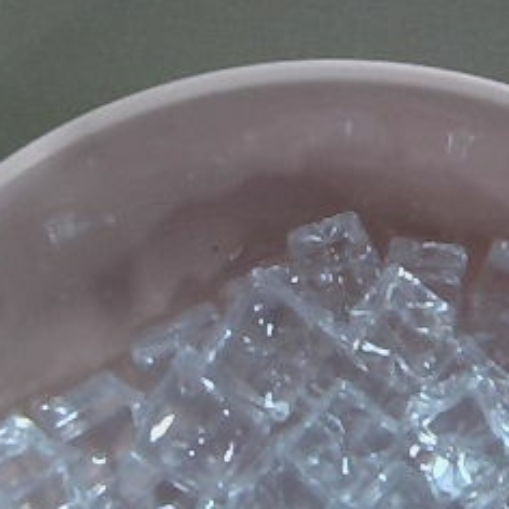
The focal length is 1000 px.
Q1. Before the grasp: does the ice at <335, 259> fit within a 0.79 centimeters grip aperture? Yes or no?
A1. No.

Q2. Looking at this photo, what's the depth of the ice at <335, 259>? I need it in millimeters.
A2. 236

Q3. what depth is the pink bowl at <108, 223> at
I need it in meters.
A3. 0.216

